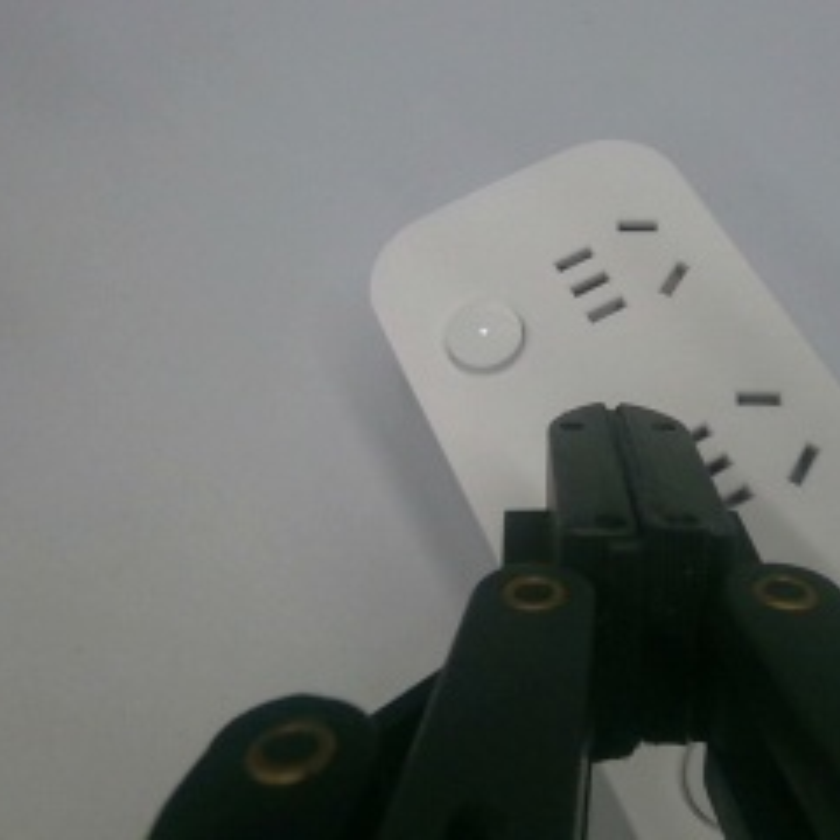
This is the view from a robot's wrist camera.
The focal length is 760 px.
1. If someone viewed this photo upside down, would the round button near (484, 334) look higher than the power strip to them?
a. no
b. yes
a
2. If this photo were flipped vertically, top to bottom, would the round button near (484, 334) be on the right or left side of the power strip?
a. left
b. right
a
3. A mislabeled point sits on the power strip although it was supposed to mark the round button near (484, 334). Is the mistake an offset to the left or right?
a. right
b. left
a
